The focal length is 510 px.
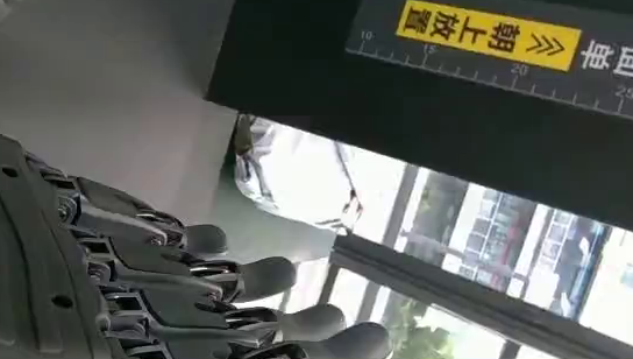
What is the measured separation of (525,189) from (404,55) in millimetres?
96

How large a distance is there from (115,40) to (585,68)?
23.6cm

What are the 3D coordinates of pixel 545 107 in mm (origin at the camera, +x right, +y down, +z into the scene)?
(112, -36, 254)

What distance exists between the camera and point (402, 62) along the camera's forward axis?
28.3 centimetres

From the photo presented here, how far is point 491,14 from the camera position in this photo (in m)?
0.265

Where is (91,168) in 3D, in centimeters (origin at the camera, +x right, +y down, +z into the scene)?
(-12.3, -0.6, 26.5)

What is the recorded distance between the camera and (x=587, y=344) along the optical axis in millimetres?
2686

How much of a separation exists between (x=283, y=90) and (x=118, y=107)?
10.0cm

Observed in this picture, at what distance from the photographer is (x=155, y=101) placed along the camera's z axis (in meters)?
0.295

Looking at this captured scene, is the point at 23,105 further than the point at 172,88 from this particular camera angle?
No

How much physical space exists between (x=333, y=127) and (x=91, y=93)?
136 millimetres

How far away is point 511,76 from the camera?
26.0 centimetres

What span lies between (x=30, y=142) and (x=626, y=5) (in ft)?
0.944

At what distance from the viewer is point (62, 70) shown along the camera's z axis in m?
0.231

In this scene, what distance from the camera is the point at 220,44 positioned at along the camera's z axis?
1.096 feet

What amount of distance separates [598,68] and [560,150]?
1.68 inches

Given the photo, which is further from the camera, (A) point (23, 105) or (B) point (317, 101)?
(B) point (317, 101)

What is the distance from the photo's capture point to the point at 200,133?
0.345 meters

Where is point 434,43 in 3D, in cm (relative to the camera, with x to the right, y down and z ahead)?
(6.4, -7.4, 27.6)

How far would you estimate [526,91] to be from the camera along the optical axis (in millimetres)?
257
